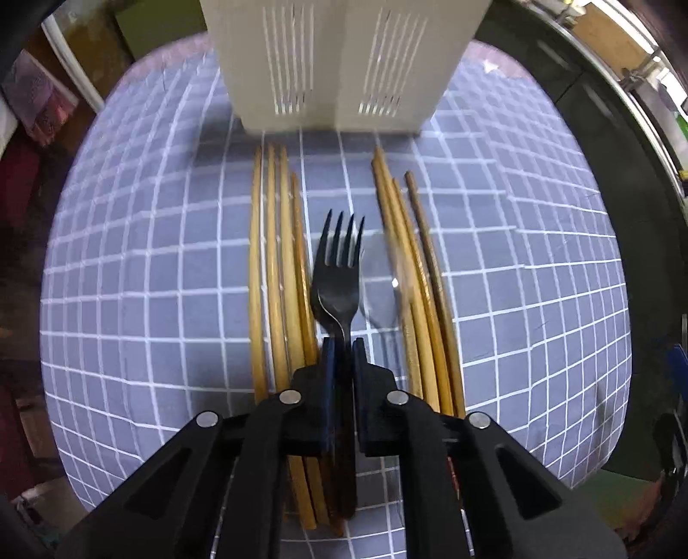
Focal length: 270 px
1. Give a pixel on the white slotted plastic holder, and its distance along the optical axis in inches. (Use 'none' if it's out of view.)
[336, 64], 3.9 inches
